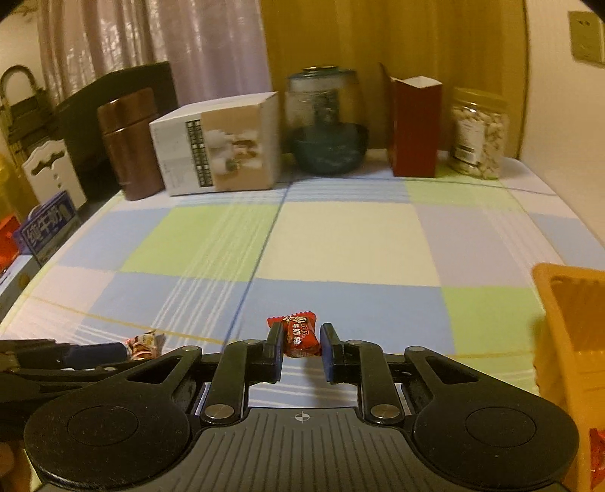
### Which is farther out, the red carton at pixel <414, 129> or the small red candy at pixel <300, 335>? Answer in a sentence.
Depth comparison of the red carton at pixel <414, 129> and the small red candy at pixel <300, 335>: the farther is the red carton.

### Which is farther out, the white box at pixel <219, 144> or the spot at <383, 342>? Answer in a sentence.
Depth comparison of the white box at pixel <219, 144> and the spot at <383, 342>: the farther is the white box at pixel <219, 144>.

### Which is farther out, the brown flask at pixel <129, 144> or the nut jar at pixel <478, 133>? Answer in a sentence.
Depth comparison of the brown flask at pixel <129, 144> and the nut jar at pixel <478, 133>: the farther is the brown flask.

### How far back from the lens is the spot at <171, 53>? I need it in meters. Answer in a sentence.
The spot at <171, 53> has a depth from the camera of 1.04 m.

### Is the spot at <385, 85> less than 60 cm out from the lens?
Yes

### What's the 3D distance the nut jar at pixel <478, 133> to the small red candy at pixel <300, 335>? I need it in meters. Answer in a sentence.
Measured in 3D, the distance from the nut jar at pixel <478, 133> to the small red candy at pixel <300, 335> is 0.40 m.

